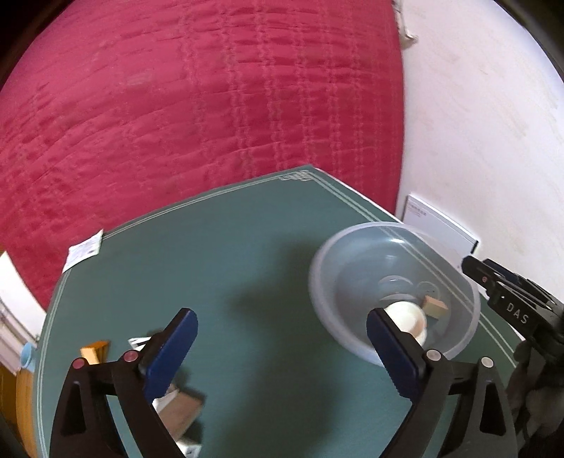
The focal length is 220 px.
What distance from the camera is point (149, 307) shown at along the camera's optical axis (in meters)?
0.267

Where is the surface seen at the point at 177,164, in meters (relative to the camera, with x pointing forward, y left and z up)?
(0.499, 0.282, 0.222)

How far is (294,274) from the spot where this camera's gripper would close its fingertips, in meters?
0.168

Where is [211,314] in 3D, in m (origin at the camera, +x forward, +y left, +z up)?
(0.256, 0.091, -0.085)

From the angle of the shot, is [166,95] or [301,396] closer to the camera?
[301,396]

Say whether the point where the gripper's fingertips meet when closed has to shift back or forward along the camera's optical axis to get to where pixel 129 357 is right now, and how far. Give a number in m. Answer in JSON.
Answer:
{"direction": "back", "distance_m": 0.070}

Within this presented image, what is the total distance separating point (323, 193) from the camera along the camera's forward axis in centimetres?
46.7

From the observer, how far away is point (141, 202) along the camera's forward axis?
0.498 meters

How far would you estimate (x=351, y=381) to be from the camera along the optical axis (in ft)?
0.582

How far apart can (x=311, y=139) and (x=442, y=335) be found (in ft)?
2.024

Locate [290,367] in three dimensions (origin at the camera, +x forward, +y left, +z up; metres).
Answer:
(0.198, -0.007, -0.122)

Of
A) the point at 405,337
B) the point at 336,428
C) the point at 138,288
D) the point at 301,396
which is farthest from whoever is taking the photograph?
the point at 138,288

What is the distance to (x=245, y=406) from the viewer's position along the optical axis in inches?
6.61

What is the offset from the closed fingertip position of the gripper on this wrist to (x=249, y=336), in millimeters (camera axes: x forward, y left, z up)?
(100, 39, -66)

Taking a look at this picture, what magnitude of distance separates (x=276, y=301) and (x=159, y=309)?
170 mm

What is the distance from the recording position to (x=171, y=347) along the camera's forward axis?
0.077m

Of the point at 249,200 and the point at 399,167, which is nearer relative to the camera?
the point at 249,200

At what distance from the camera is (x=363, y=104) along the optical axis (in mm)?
593

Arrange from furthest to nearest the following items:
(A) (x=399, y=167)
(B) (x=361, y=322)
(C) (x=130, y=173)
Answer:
(A) (x=399, y=167) → (C) (x=130, y=173) → (B) (x=361, y=322)

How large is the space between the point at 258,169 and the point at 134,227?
1.242ft

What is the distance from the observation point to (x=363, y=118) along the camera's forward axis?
625 mm

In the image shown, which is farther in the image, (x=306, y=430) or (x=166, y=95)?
(x=166, y=95)

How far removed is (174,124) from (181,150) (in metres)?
0.076

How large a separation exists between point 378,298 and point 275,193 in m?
0.335

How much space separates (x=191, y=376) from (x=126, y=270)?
263mm

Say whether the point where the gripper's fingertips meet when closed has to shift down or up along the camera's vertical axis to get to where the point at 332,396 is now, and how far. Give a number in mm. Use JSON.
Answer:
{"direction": "down", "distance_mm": 107}

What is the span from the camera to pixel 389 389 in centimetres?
16.2
